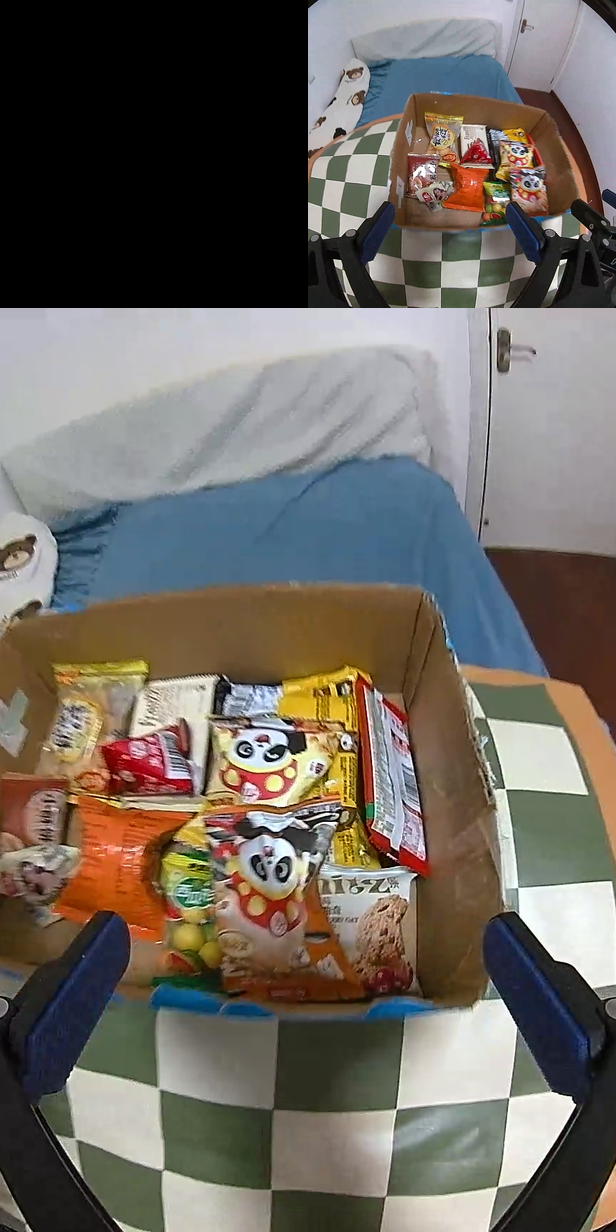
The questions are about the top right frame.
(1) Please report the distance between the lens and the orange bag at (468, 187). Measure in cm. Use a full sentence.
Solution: The depth of the orange bag at (468, 187) is 25.5 centimeters.
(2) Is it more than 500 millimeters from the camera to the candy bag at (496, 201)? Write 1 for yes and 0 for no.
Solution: 0
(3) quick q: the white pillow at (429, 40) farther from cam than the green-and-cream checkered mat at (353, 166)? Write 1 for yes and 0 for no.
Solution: 1
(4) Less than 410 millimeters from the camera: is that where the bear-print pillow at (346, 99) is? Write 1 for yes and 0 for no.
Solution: 0
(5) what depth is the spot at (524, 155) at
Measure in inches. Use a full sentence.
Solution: Seen from the camera, the spot at (524, 155) lies at a depth of 10.9 inches.
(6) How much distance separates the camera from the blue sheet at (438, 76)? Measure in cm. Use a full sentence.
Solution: The blue sheet at (438, 76) has a depth from the camera of 104.0 centimeters.
